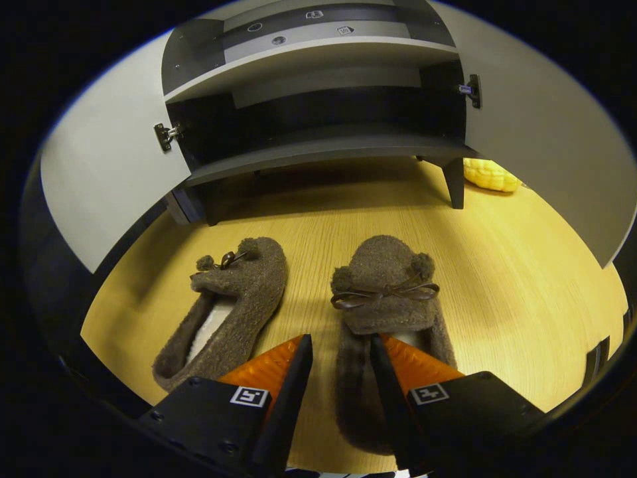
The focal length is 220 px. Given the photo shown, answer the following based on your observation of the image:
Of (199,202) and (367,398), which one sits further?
(199,202)

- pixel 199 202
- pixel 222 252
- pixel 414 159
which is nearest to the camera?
pixel 222 252

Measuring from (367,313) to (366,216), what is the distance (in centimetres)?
20.4

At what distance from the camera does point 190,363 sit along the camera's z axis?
0.113 metres

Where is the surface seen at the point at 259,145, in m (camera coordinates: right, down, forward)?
(-0.118, -0.205, 0.365)

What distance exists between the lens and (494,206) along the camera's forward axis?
26.7 centimetres

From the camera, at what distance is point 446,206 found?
0.289 metres

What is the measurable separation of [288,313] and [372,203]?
23.2 cm

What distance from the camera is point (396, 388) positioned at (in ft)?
0.228

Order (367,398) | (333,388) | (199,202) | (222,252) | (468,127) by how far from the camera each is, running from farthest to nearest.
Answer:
1. (199,202)
2. (222,252)
3. (468,127)
4. (333,388)
5. (367,398)

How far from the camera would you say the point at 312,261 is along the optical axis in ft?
0.833

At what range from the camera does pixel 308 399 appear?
0.127 m

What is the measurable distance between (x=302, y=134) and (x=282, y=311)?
37.0 centimetres

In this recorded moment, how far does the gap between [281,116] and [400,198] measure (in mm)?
384

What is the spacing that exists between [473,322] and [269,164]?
319 millimetres

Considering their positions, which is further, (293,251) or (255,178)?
(255,178)

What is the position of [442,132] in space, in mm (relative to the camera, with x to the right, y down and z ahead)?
(207, -212, 275)

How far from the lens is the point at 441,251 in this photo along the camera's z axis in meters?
0.223

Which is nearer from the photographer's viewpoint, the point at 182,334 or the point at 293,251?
the point at 182,334

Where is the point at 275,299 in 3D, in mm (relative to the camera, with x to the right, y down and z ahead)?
(-43, 66, 192)

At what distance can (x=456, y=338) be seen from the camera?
138mm

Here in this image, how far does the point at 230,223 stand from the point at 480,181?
476mm

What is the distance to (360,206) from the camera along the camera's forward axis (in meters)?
0.328
